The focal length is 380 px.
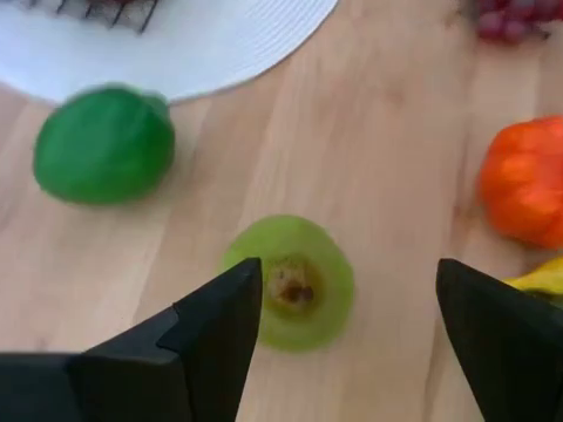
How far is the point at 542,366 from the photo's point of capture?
60 millimetres

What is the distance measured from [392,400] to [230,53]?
269 millimetres

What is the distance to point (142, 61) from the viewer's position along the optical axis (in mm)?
306

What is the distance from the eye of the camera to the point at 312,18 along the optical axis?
0.30 meters

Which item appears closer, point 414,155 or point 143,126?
point 143,126

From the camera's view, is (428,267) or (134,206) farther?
(134,206)

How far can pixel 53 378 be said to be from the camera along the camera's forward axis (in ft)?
0.12

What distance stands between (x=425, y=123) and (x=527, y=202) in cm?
9.8

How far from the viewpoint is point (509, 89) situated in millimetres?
267

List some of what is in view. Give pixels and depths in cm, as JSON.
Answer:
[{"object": "green apple", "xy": [291, 281], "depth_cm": 15.9}]

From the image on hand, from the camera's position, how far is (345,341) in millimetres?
229

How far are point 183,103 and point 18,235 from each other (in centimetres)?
14.6

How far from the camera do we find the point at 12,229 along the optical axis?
0.908 feet

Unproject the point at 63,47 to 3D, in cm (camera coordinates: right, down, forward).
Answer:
(-17.3, -13.1, 31.8)

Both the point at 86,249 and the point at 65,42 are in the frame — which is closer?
the point at 86,249

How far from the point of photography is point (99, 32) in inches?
12.58

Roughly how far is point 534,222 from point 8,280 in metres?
0.33

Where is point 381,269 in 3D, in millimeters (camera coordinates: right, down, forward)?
(65, 37, 239)
